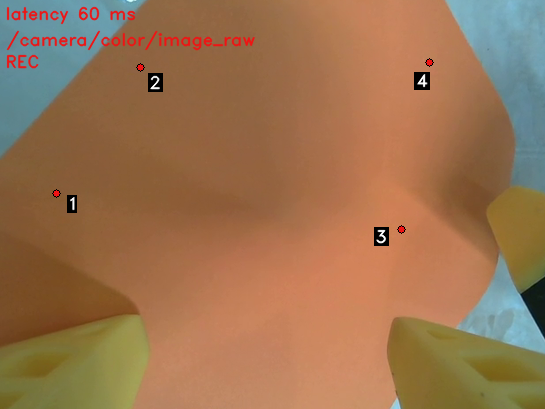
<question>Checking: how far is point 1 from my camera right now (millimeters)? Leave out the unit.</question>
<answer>76</answer>
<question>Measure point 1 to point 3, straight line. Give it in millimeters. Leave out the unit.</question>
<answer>128</answer>
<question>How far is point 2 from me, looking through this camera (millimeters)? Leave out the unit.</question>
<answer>80</answer>
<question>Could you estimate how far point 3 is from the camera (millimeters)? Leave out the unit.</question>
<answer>150</answer>
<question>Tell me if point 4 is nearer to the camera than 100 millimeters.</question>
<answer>no</answer>
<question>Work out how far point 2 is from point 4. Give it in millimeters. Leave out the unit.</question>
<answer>112</answer>
